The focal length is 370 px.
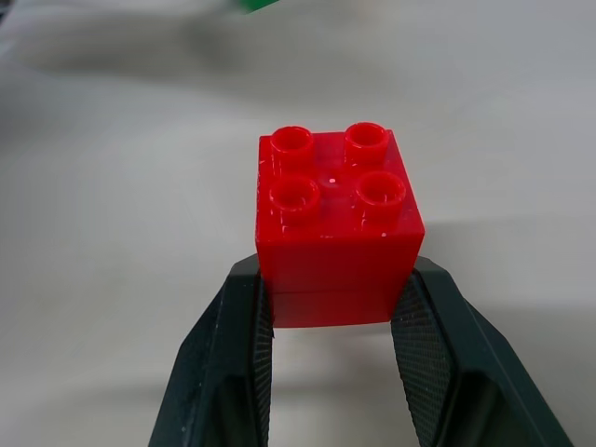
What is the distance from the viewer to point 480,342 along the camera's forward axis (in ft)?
0.20

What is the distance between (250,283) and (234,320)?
0.01 meters

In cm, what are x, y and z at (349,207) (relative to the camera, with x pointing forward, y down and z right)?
(7.3, -0.3, 1.1)

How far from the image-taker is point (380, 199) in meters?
0.07

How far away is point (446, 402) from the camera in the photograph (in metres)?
0.06

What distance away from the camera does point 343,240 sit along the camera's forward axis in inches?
2.71

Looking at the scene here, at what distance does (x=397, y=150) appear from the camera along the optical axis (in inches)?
3.21

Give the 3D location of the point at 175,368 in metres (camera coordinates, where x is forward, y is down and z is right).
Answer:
(0.062, 0.025, -0.020)

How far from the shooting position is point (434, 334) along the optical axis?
6.3 centimetres

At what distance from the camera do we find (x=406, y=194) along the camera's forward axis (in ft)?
0.24

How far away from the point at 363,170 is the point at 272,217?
0.073ft

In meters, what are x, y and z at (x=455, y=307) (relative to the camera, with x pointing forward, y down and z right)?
(0.066, 0.015, 0.029)

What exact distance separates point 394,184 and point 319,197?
0.049 ft

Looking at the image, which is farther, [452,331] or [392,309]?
[392,309]

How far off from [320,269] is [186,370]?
0.102 ft

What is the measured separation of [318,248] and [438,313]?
0.02m

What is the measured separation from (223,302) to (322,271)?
0.82 inches

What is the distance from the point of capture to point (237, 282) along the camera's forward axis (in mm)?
74

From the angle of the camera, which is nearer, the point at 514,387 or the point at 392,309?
the point at 514,387

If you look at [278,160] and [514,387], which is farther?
[278,160]

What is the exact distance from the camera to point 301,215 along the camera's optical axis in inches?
2.70
